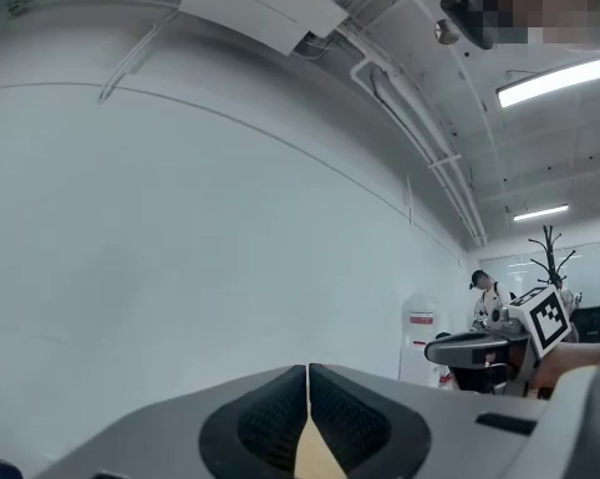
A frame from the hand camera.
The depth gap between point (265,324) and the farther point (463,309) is 80.3 inches.
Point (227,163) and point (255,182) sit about 6.8 inches from each other.
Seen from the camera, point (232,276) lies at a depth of 30.5 inches.
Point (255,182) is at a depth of 37.9 inches.
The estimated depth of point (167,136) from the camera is 29.8 inches.
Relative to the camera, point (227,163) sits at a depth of 35.4 inches.
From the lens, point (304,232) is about 41.4 inches away.
